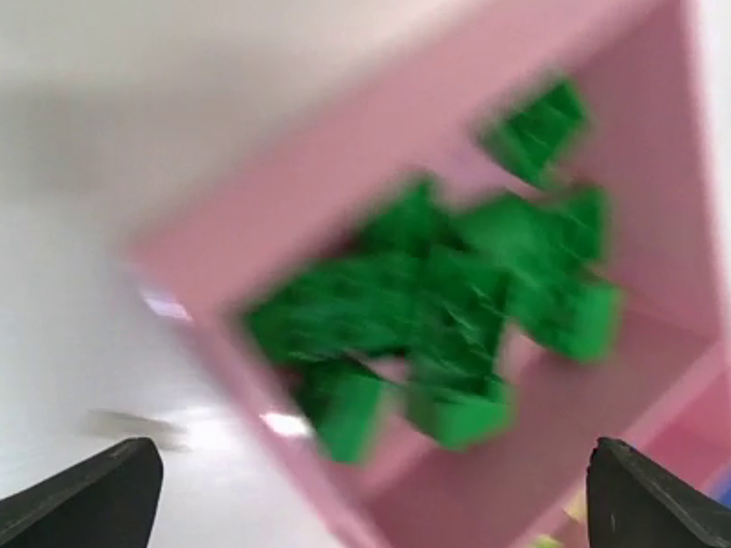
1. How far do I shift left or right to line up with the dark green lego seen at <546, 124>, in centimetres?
right: 6.5 cm
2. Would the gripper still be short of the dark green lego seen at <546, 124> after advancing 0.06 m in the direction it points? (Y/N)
Y
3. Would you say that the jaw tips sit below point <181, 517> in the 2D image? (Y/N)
N
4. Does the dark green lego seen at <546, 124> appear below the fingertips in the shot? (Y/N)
N
